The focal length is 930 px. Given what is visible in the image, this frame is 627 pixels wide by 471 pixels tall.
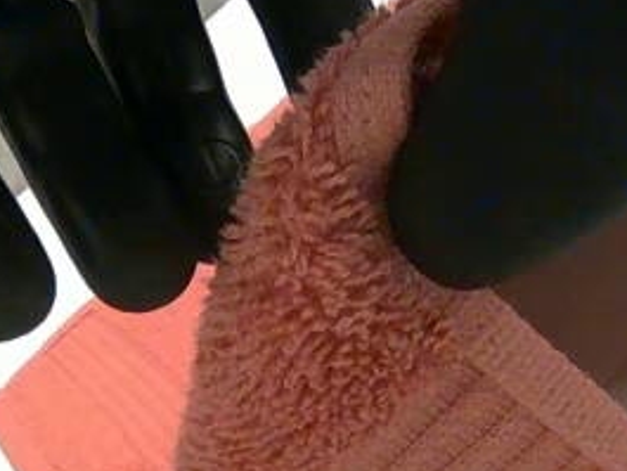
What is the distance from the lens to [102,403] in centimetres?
35.8

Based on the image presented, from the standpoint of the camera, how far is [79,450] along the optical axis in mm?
342

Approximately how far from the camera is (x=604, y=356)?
250 mm

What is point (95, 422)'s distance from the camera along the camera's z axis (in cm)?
35.0

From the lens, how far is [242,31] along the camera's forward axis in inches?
25.87

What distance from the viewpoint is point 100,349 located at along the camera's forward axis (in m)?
0.396
